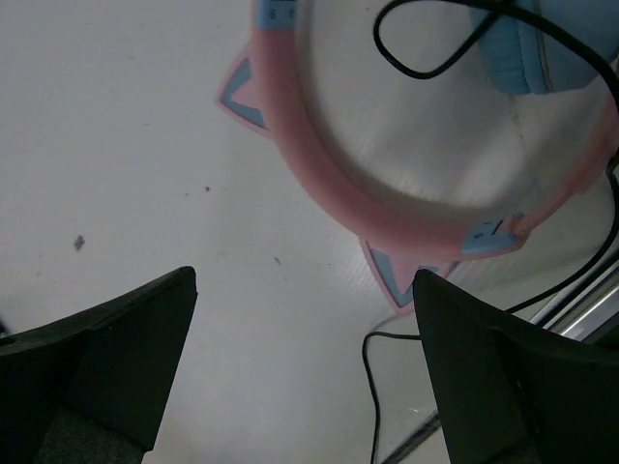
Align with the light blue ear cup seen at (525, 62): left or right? Right.
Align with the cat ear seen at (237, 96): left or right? Left.
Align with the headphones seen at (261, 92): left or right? Left.
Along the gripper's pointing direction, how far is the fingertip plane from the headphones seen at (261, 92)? 11.3 cm.
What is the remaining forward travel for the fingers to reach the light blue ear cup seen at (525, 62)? 3.7 cm.
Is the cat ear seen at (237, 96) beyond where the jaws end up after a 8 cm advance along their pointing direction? Yes.
